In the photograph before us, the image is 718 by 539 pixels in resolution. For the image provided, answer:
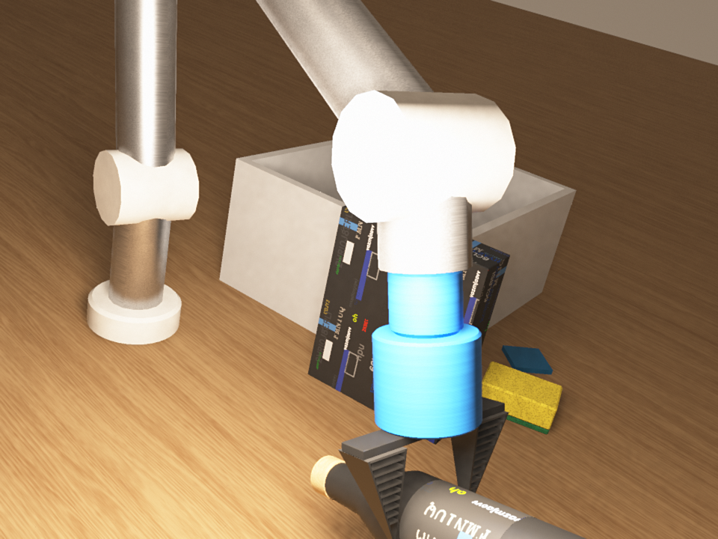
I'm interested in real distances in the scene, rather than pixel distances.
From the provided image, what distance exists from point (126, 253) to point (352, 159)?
0.433 metres

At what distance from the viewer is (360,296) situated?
813 millimetres

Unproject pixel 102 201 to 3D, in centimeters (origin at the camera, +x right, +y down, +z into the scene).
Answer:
(-26.9, -7.1, 82.3)

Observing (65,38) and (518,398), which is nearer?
(518,398)

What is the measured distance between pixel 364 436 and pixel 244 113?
4.579 feet

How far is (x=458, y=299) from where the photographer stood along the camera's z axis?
490 millimetres

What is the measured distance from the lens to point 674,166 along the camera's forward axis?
7.116 ft

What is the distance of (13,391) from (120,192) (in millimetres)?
217

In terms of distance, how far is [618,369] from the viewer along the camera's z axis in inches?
40.95

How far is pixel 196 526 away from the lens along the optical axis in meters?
0.647

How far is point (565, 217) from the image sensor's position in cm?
115.8

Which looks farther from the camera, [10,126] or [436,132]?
[10,126]

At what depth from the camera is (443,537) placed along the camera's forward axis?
0.479 metres

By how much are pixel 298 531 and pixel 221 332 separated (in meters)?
0.319

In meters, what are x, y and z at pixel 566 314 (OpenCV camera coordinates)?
(0.307, 0.066, 1.163)

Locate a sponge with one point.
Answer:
(523, 396)

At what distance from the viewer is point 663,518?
0.779 meters

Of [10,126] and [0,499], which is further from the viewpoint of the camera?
[10,126]
